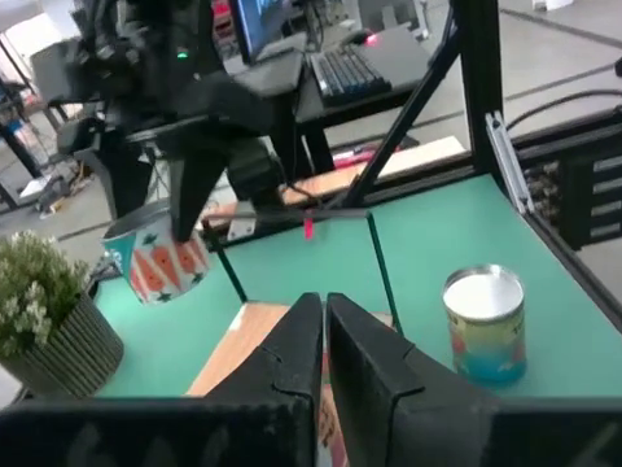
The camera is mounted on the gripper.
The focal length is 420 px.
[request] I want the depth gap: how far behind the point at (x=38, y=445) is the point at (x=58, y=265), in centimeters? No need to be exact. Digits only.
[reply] 48
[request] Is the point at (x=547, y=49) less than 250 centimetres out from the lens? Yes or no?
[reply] No.
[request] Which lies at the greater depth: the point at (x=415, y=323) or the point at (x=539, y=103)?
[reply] point at (x=539, y=103)
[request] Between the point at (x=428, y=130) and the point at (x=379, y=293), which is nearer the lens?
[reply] point at (x=379, y=293)
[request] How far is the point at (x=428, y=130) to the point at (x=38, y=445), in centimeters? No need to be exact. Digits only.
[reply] 278
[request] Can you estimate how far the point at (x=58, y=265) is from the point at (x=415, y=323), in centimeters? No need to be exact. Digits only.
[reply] 45
